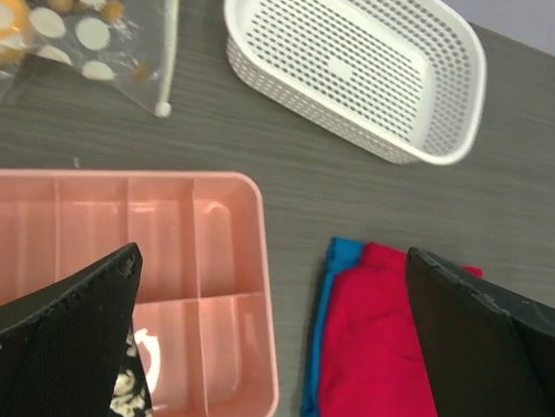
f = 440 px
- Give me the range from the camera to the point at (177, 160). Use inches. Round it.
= 19
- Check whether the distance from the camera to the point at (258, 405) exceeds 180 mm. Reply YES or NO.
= YES
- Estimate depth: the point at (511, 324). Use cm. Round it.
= 8
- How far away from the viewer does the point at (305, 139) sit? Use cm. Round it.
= 56
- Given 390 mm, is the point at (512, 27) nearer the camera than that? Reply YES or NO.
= NO
